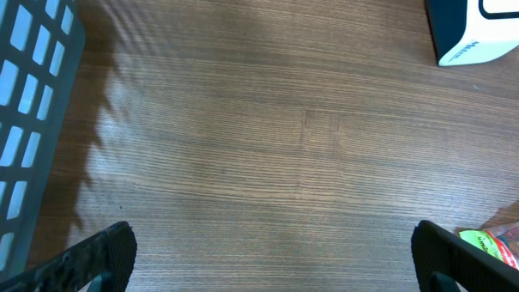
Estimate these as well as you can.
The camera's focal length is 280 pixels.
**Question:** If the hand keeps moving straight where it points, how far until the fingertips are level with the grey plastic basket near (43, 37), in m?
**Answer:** about 0.137 metres

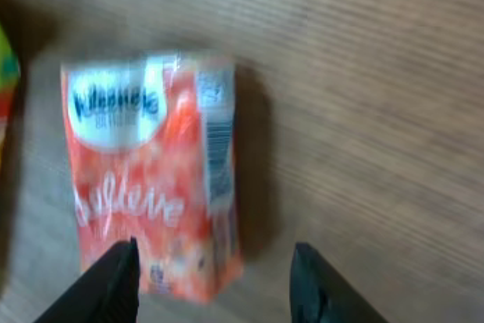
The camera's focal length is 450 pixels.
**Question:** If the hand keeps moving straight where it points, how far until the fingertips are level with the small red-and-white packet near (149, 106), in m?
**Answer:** about 0.046 metres

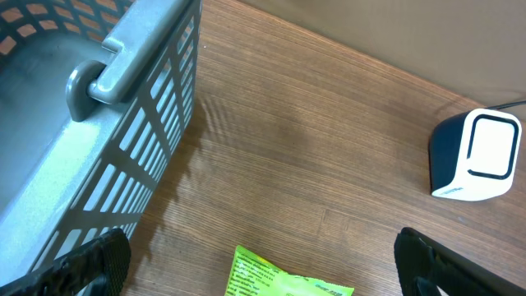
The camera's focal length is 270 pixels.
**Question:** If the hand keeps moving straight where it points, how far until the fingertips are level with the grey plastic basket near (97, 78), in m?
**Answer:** about 0.049 metres

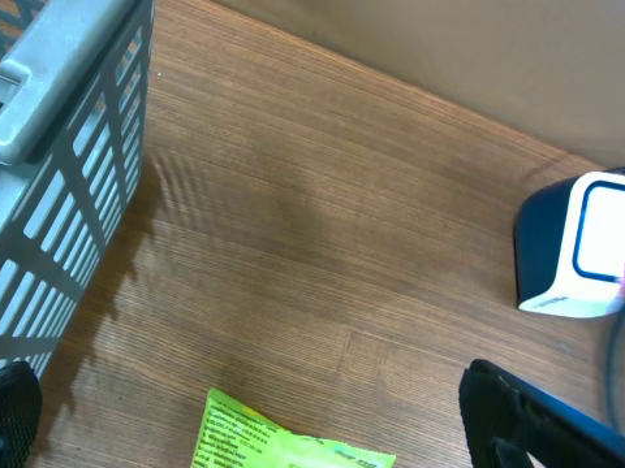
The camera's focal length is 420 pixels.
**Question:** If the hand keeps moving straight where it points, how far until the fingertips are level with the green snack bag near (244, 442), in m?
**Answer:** about 0.139 metres

